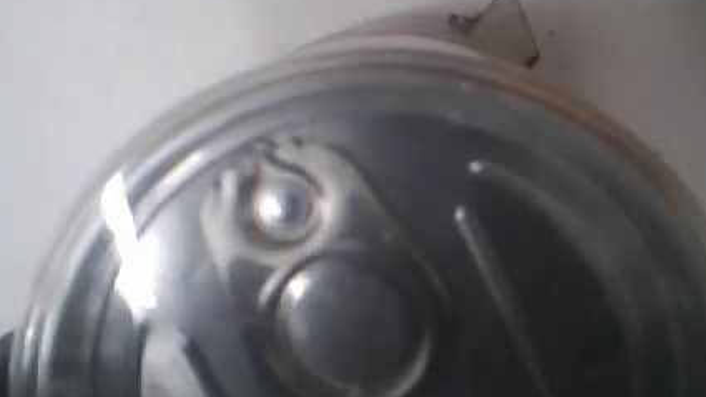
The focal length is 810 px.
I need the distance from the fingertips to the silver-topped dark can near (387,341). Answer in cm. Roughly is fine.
4
